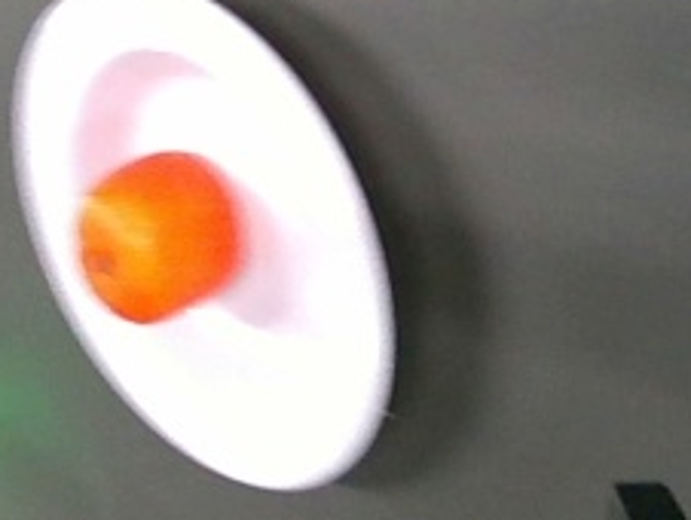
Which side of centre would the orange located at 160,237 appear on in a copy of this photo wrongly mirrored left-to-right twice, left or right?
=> Left.
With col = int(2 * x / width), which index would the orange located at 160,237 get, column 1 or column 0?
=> Column 0.
